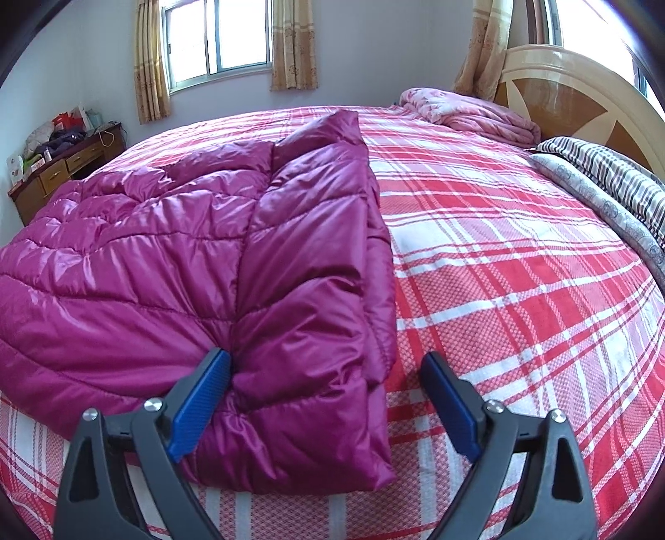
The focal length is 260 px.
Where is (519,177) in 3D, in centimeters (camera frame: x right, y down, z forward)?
(37.1, -20.0, 34.5)

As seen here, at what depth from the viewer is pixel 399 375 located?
0.111 metres

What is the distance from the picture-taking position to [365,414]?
79mm

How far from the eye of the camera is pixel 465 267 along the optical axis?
0.526ft

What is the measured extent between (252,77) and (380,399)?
7.620 feet

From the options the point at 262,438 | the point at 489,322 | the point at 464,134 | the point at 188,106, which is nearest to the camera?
the point at 262,438

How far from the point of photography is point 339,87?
5.258ft

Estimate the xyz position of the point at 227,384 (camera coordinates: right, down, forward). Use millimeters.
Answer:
(-44, 45, 102)

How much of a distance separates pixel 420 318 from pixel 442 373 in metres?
0.048

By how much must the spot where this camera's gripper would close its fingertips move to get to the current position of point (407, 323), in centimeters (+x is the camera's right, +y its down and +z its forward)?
(4.4, -1.5, 0.3)

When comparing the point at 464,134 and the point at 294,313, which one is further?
the point at 464,134

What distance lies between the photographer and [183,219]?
14.2 cm

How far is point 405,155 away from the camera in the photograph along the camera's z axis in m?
0.365

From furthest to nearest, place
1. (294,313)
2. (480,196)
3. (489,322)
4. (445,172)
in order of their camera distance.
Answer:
1. (445,172)
2. (480,196)
3. (489,322)
4. (294,313)

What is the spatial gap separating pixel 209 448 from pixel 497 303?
6.86 inches

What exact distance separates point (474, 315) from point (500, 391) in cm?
4.9

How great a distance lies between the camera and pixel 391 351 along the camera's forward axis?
0.105 metres

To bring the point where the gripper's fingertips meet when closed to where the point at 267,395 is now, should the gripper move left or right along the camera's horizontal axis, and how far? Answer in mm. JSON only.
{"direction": "left", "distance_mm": 22}

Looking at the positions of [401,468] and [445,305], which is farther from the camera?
[445,305]

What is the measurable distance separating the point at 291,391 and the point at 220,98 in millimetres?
2368

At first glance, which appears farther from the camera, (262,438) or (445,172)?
(445,172)

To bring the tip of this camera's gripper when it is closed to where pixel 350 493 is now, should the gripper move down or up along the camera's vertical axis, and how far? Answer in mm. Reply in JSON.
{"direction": "down", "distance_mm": 48}

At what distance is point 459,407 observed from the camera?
0.070 metres

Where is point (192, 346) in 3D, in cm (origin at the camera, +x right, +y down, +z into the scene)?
(-6.4, 3.1, 11.1)

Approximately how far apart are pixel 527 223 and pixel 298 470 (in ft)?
1.008

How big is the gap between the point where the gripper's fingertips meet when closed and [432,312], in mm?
65

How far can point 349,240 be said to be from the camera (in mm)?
115
